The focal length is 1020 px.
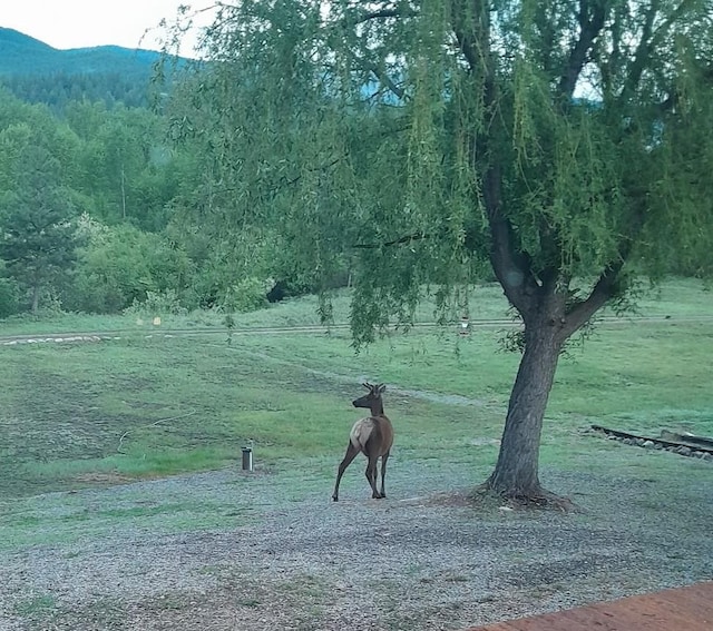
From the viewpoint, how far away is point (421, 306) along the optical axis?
35.8 feet

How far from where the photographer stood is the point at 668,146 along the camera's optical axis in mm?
8406

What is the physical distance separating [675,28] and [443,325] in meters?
3.65

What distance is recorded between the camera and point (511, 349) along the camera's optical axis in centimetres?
1186

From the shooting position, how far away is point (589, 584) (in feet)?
20.3

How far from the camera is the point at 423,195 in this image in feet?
25.5

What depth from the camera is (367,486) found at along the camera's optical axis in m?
13.4

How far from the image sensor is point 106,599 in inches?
237

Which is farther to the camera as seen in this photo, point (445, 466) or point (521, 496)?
point (445, 466)

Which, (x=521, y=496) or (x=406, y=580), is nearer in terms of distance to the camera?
(x=406, y=580)

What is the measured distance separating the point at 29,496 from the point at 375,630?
1146 centimetres

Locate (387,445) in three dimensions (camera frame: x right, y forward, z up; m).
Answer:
(0.31, 10.27, -1.32)

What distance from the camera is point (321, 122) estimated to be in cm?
818

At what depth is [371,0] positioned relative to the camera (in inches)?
342

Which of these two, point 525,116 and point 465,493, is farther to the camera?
point 465,493

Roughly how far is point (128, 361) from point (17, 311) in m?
16.4

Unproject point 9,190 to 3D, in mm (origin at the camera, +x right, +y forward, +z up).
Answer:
(-18854, 55188, 6779)

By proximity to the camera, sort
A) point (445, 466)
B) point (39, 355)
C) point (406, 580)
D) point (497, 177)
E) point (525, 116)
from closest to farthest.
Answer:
point (406, 580)
point (525, 116)
point (497, 177)
point (445, 466)
point (39, 355)

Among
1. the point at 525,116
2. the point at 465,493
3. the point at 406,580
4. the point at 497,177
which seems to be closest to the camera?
the point at 406,580

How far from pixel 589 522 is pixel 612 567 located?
2.37 metres

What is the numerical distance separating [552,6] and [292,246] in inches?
127

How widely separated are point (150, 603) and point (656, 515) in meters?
5.78

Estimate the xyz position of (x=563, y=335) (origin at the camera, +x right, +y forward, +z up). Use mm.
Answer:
(2053, 10094, -199)
